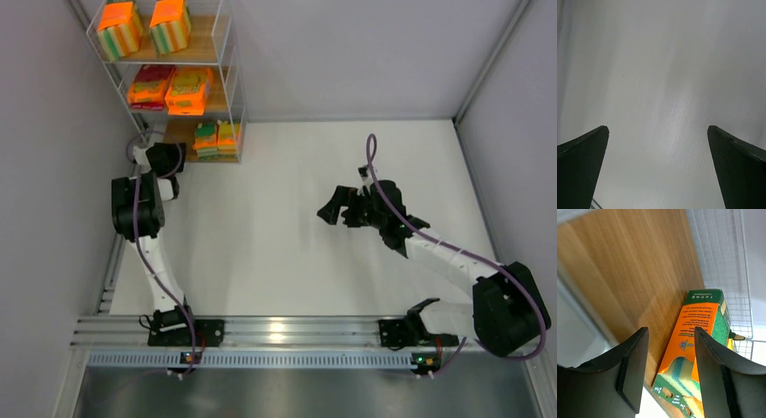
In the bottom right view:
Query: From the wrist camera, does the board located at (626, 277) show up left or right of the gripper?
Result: left
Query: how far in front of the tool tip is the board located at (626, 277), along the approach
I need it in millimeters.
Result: around 25 millimeters
